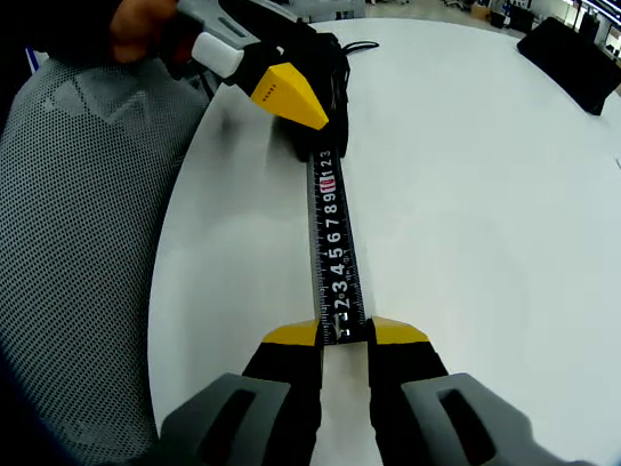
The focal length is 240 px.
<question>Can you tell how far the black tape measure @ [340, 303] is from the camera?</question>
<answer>Around 120 millimetres.</answer>
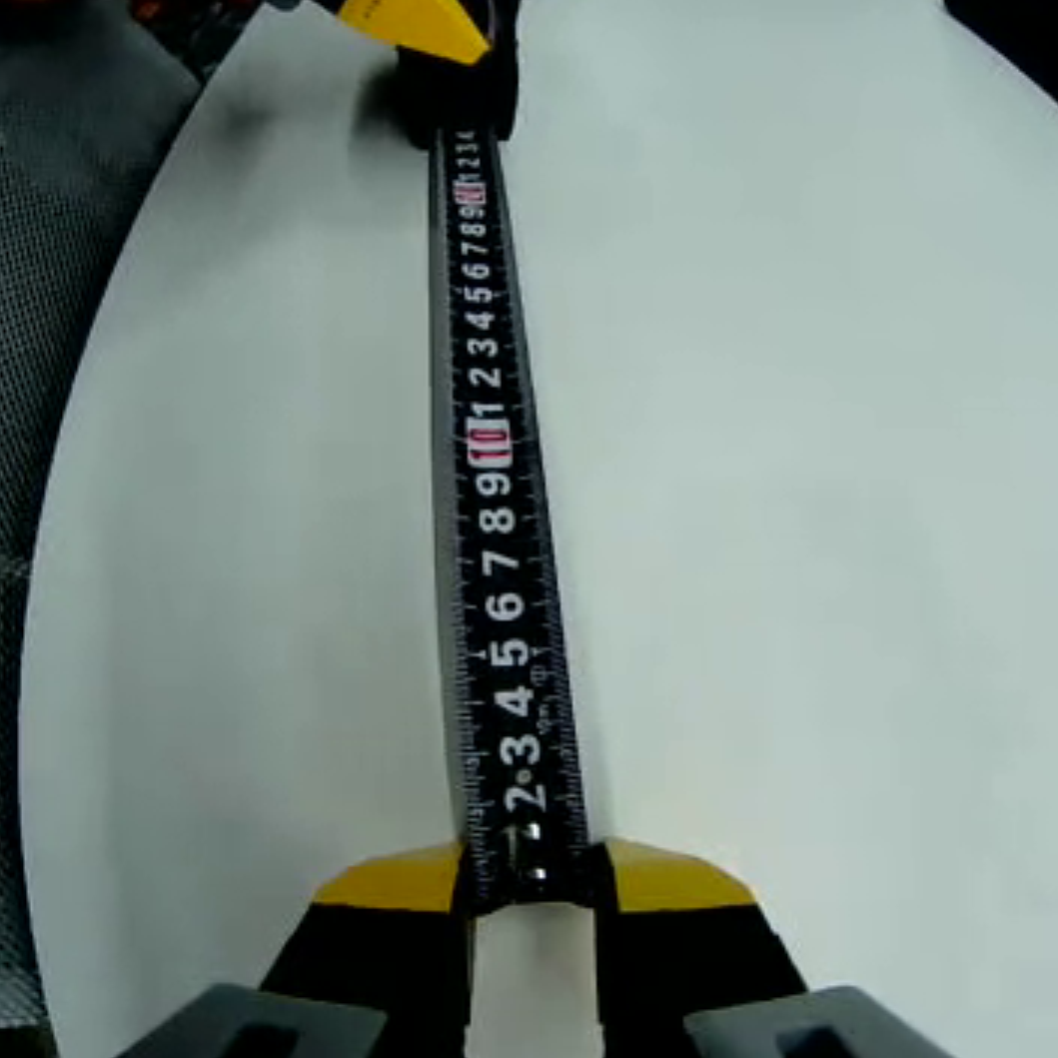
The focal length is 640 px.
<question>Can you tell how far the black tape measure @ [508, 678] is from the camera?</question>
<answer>Around 124 millimetres.</answer>
